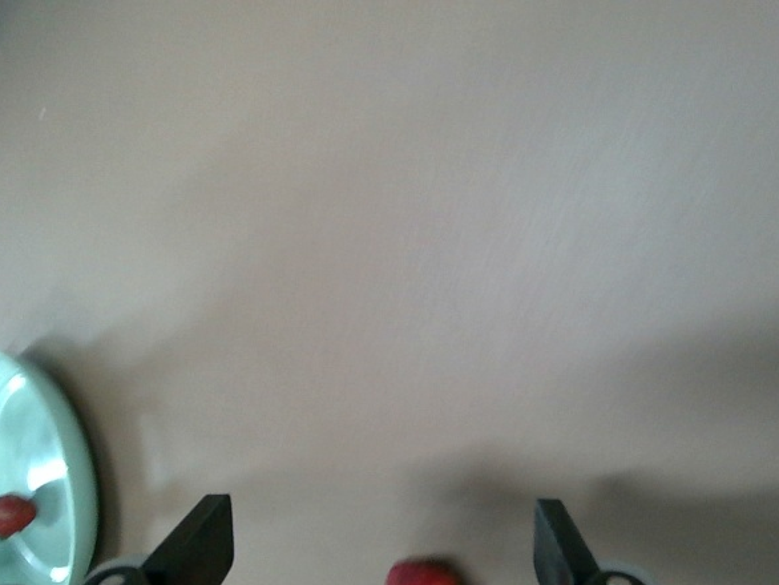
The left/right gap between the gripper fingers and the mint-green plate at pixel column 41, row 458 measures 26 cm left.
The left/right gap between the gripper fingers and the small red strawberry at pixel column 15, row 511 measures 27 cm left.
The gripper's remaining advance to be level with the small red strawberry at pixel column 15, row 511 is 18 cm.
According to the wrist camera, the small red strawberry at pixel column 15, row 511 sits relative to the claw's center line at 9 cm down.
In the pointing direction, the distance still to close between the jaws and the mint-green plate at pixel column 41, row 458 is 20 cm.
